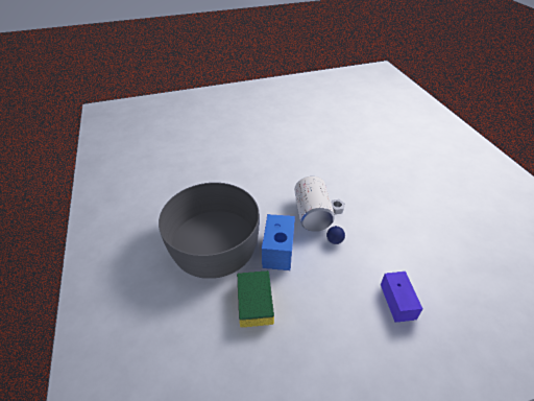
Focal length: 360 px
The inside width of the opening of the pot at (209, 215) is 7.7 in.
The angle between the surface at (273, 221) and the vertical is 87°.
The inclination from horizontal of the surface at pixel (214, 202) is 82°.
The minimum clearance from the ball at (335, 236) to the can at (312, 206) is 0.3 in.
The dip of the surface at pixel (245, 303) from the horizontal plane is 0°.
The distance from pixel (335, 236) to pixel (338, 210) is 3.9 in.
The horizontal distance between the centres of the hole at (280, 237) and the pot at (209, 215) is 5.7 in.
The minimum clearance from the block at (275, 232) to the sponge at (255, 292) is 1.1 in.
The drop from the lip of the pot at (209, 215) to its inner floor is 3.2 in.
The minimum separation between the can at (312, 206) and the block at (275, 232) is 0.7 in.
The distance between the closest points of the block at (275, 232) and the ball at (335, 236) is 2.8 in.
